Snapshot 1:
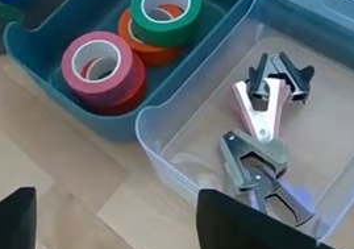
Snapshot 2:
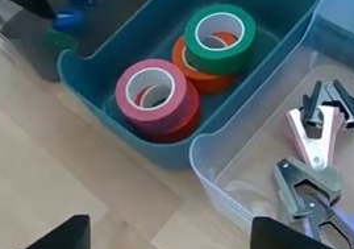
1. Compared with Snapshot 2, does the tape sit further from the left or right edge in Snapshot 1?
right
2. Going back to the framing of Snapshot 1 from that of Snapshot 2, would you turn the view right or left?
right
